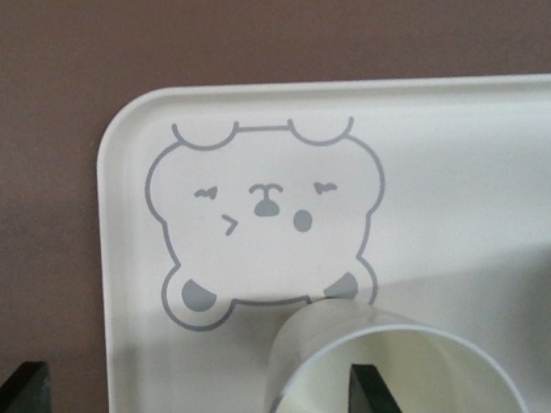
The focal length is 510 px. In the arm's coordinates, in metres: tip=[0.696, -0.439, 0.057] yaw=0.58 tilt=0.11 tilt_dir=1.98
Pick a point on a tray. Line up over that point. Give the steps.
Tray: at (472, 206)
Going straight down, the gripper lands at: (205, 344)
Offset right in the image: about 0.118 m
Offset up in the image: about 0.058 m
Image right, in the arm's axes = (cos(yaw), sin(yaw)) = (cos(0.58), sin(0.58)) = (0.836, 0.548)
Image up, in the arm's axes = (-sin(yaw), cos(yaw)) = (-0.548, 0.836)
Move = offset right * image right + offset up * image up = 0.118 * (0.836, 0.548) + 0.058 * (-0.548, 0.836) = (0.067, 0.113) m
Target = tip + move = (0.696, -0.439) + (0.067, 0.113) = (0.763, -0.326) m
Length of the move = sqrt(0.067^2 + 0.113^2) = 0.131 m
Lined up before the move (within 0.02 m)? 0.131 >= 0.02, so no
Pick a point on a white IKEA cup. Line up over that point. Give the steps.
White IKEA cup: at (444, 380)
Going straight down, the gripper lands at: (205, 344)
Offset right in the image: about 0.093 m
Offset up in the image: about -0.010 m
Image right, in the arm's axes = (cos(yaw), sin(yaw)) = (cos(0.58), sin(0.58)) = (0.836, 0.548)
Image up, in the arm's axes = (-sin(yaw), cos(yaw)) = (-0.548, 0.836)
Move = offset right * image right + offset up * image up = 0.093 * (0.836, 0.548) + (-0.010) * (-0.548, 0.836) = (0.083, 0.043) m
Target = tip + move = (0.696, -0.439) + (0.083, 0.043) = (0.779, -0.396) m
Length of the move = sqrt(0.083^2 + 0.043^2) = 0.093 m
Lined up before the move (within 0.02 m)? 0.093 >= 0.02, so no
